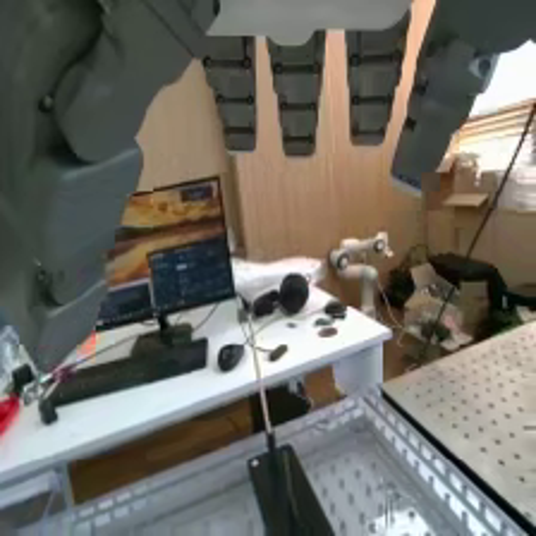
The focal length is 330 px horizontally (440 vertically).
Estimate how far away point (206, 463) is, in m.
0.49
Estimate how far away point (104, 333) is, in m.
1.28
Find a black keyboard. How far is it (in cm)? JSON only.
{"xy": [130, 372], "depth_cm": 93.9}
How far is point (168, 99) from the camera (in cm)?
261.5
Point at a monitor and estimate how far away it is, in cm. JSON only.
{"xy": [171, 254], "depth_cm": 109.7}
